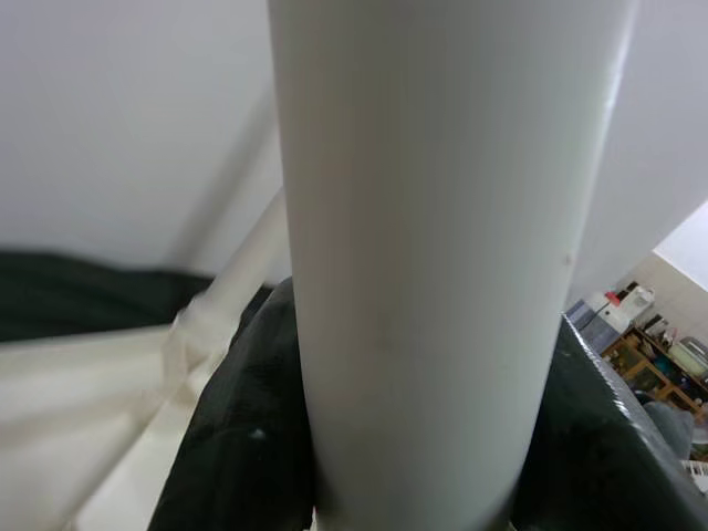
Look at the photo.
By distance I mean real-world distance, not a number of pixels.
**Next, the distance between the point at 306,402 and the point at 429,510.**
Roughly 21mm in a straight line.

**Measure the point at 540,184 to the point at 366,482, straight line.**
Somewhere around 43mm.

**Along the viewing direction, how far away is the point at 429,510?**
I'd estimate 57mm.

**How far does the point at 520,513 sit from the point at 347,506?**
Estimated: 24mm.

